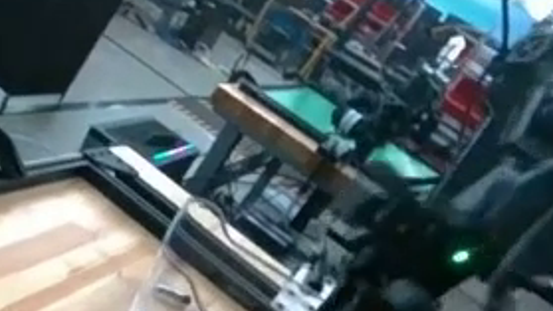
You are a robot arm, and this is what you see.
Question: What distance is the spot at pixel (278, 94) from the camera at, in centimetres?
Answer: 216 cm

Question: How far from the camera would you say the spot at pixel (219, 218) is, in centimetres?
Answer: 94 cm

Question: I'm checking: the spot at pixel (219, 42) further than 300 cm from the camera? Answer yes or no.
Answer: yes

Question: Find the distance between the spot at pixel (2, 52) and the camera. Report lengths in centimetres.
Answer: 302 cm

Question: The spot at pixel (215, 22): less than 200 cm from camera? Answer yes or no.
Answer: no

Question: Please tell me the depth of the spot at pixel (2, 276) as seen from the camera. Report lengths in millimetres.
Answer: 521 mm

